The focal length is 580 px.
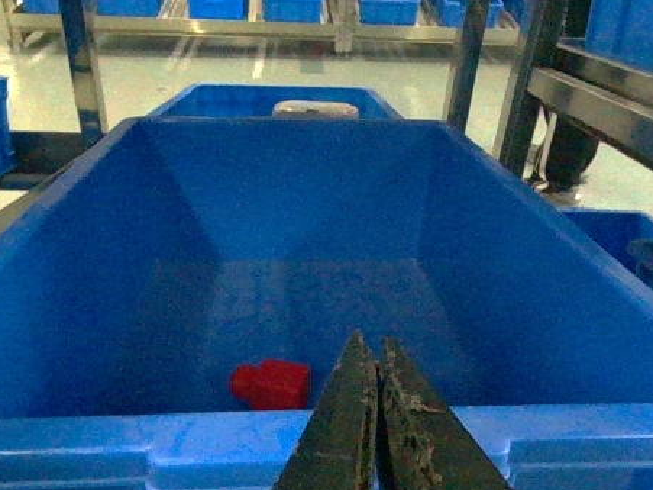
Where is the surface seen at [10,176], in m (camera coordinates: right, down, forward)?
(-0.576, -0.126, 1.034)

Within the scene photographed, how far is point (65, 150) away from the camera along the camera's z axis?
1.059 meters

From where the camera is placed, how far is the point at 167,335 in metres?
0.547

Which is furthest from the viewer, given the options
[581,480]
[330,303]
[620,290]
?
[330,303]

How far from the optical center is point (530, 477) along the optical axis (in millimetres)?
218

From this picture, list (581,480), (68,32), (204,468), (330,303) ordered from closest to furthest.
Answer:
(204,468), (581,480), (330,303), (68,32)

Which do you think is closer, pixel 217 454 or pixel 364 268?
pixel 217 454

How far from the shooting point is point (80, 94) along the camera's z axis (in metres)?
0.986

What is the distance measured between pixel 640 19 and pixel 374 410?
1017 millimetres

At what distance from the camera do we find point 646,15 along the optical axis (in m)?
0.879

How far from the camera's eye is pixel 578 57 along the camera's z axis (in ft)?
2.955

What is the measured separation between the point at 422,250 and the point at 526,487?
47.7 cm

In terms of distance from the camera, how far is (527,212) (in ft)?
1.357

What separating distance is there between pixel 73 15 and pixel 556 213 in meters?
0.850

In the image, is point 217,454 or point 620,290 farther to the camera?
point 620,290

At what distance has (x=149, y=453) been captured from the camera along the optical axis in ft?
0.619

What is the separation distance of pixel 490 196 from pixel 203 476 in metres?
0.367

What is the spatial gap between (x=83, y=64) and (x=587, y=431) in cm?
98.0

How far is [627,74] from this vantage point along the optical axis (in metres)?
0.762

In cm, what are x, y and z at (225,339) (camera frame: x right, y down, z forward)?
(-9.5, 8.9, 54.5)

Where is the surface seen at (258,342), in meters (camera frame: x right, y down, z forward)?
(-0.064, 0.091, 0.545)

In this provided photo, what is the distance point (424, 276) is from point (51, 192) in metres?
0.418
